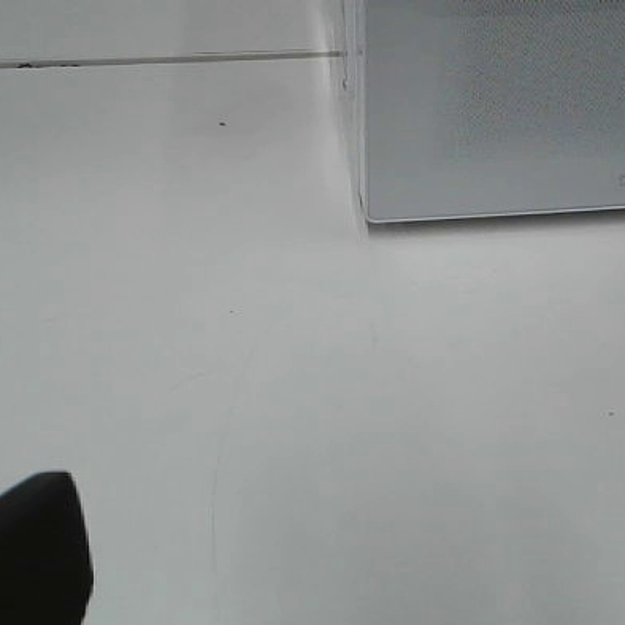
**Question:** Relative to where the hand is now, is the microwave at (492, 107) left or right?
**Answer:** right

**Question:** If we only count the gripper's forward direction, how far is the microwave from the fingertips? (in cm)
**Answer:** 40.0 cm

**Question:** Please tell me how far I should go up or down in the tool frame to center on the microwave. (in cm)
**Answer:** 3.9 cm up

